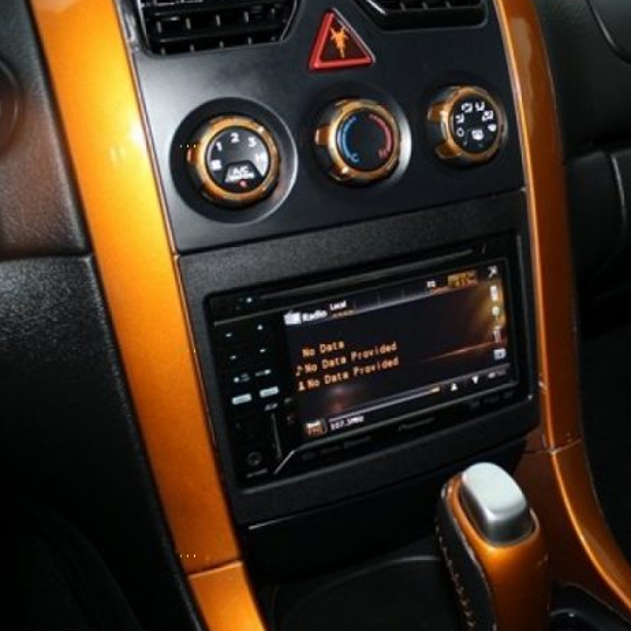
The actual distance between the orange metallic trim panel at (x=555, y=318) and the car radio head unit at (x=363, y=363) is close to 5 inches.
Tip to tip, the car radio head unit measures about 7 inches.
